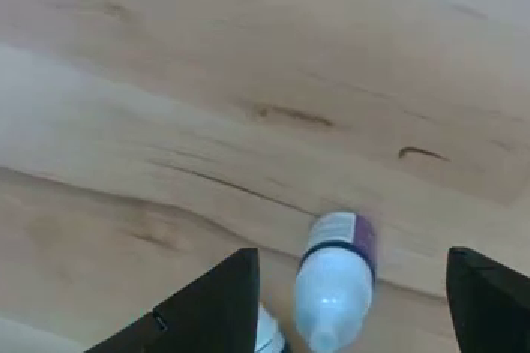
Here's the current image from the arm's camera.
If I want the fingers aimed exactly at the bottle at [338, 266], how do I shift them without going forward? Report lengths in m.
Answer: 0.006 m to the left, then 0.003 m up.
